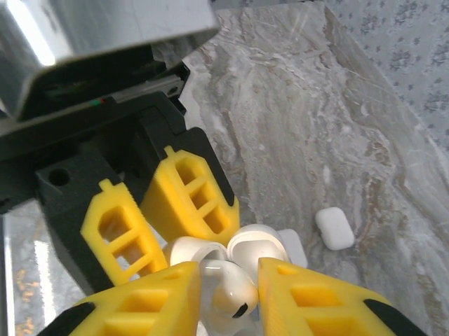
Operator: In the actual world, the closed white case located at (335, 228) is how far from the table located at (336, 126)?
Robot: Straight line: 20.4 centimeters.
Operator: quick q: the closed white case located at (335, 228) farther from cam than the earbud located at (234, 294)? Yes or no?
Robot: yes
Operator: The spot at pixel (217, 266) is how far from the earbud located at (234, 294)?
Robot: I get 1.1 centimeters.
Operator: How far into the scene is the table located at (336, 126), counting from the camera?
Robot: It's 49.6 centimeters away.
